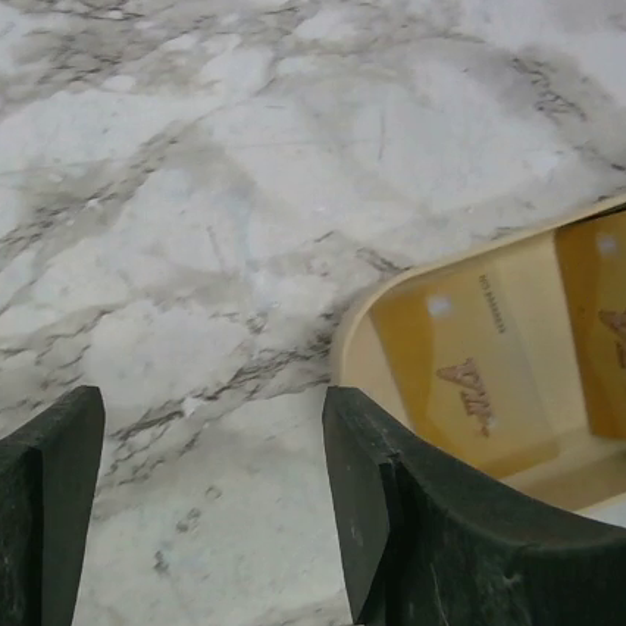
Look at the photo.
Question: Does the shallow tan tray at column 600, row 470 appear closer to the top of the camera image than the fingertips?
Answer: No

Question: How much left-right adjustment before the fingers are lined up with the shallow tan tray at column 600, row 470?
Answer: Right by 144 mm

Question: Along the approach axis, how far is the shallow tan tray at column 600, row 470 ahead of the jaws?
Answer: Approximately 28 mm

